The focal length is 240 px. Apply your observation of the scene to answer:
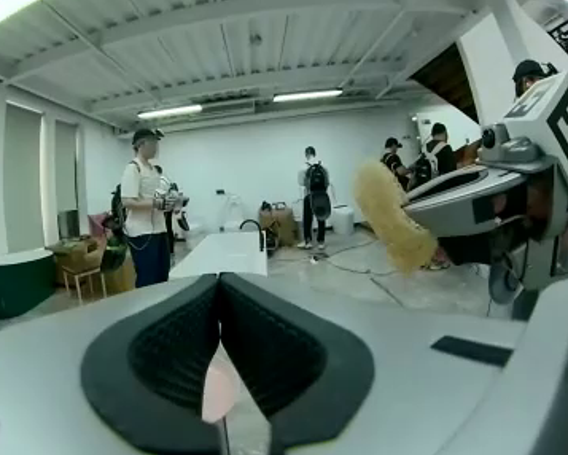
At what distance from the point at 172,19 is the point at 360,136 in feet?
13.684

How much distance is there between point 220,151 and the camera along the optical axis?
4.461 meters

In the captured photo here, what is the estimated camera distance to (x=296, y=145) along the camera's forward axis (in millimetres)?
4611

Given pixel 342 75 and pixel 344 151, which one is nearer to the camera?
pixel 342 75

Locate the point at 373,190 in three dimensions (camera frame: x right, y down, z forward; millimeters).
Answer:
(70, -27, 190)

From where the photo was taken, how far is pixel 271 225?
14.090ft

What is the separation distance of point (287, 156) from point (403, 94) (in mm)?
2847

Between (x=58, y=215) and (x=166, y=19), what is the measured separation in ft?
11.156

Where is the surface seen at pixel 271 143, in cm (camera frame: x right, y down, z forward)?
(-20.4, -162.5, 454.6)

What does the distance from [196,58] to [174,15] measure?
97.9 cm

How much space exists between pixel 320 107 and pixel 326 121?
1.136 feet

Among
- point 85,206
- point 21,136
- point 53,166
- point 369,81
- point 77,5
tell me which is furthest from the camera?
point 369,81

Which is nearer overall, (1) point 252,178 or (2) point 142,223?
(2) point 142,223

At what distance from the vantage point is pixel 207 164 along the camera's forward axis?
4487mm

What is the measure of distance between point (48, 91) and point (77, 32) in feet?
5.459

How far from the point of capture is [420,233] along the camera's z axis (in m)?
0.183

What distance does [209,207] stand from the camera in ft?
15.358

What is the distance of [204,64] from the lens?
2510 mm

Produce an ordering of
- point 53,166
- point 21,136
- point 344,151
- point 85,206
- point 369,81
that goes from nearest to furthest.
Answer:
point 21,136 < point 53,166 < point 85,206 < point 369,81 < point 344,151

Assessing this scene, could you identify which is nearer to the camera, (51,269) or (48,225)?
(51,269)

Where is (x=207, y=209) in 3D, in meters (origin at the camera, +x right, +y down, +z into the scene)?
(-1.518, -0.332, 4.683)

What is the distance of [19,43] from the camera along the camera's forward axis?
91.0 centimetres

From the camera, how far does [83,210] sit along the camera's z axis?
10.634 feet
